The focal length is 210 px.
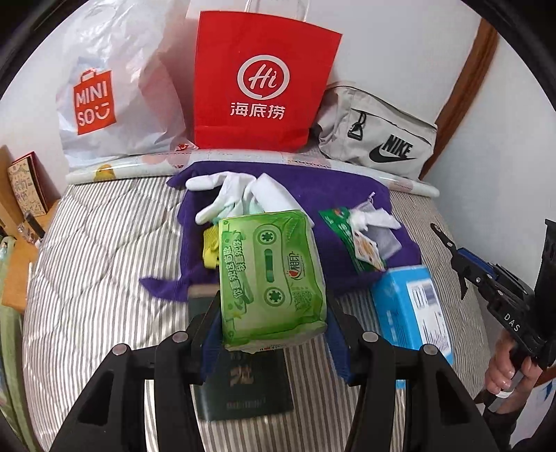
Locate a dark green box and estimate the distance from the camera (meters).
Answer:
(243, 389), 0.136 meters

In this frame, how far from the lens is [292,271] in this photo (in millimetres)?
107

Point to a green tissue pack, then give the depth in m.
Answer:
(271,278), 0.104 m

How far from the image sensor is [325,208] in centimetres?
34.2

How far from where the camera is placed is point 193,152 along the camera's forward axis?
12.18 inches

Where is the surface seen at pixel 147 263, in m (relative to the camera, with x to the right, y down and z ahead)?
(-0.163, 0.028, 0.237)

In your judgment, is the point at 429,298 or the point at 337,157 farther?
the point at 337,157

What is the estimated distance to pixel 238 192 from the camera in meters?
0.251

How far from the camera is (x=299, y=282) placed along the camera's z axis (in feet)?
0.343

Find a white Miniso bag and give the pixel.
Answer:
[104,101]

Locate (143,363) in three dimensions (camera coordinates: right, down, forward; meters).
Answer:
(-0.051, 0.048, 0.061)

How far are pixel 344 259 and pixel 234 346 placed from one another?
0.760 feet

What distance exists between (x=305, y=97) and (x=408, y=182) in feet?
1.031

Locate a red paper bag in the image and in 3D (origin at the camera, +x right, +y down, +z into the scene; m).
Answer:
(261, 80), at (-0.022, -0.263, 0.277)

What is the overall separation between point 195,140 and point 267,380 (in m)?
0.403

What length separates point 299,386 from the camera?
197mm

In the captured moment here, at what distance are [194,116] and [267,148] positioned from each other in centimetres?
16.2

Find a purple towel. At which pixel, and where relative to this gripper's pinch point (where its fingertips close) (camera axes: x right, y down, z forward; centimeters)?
(313,188), offset (6.7, -12.7, 22.8)

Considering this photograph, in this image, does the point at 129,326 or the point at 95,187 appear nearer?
the point at 129,326

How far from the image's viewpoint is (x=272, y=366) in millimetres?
152

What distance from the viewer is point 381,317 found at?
0.828 feet

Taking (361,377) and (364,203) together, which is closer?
(361,377)

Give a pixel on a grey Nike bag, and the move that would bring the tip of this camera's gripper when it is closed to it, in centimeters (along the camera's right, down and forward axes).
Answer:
(379, 139), offset (22.1, -24.9, 24.3)
